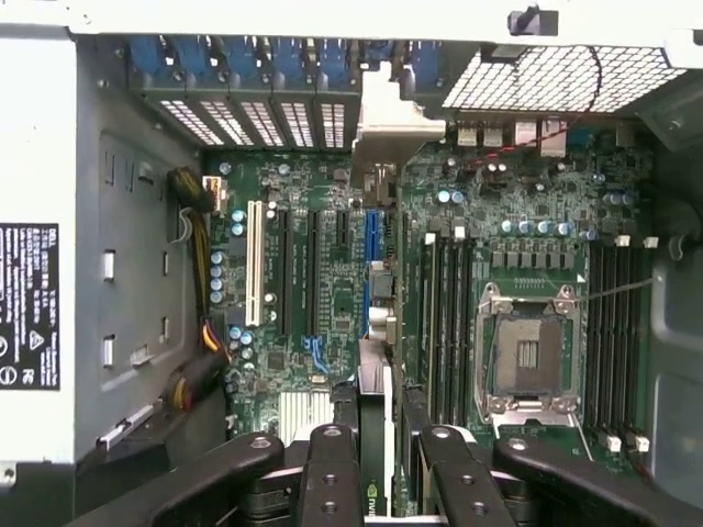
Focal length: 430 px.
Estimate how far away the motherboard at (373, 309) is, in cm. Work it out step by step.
Real span ≈ 31.6 cm
Edge pixels: (212, 315), (647, 299)
Span in pixels = √((647 − 212)² + (315 − 299)²) = 435 px
Depth = focal length × real span ÷ span in pixels = 430 × 31.6 ÷ 435 = 31.2 cm
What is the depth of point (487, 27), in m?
0.161
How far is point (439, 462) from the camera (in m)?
0.091
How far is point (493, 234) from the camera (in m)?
0.312
